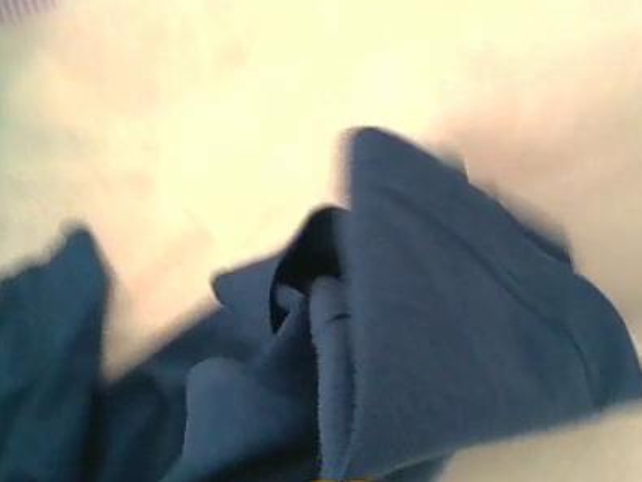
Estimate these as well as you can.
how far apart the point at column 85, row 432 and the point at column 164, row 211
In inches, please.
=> 5.6
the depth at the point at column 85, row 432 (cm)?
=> 35.2
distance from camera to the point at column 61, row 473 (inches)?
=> 13.1
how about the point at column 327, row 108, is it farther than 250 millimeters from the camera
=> yes
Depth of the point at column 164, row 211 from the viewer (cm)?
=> 41.0
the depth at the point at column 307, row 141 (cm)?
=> 37.2
